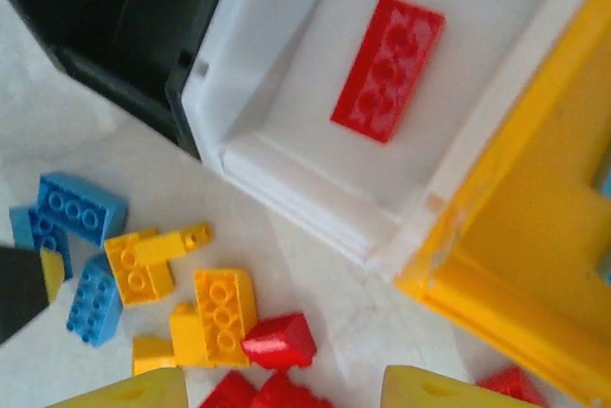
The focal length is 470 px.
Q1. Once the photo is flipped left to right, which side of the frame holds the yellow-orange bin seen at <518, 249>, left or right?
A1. left

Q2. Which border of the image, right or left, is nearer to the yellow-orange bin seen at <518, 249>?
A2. right

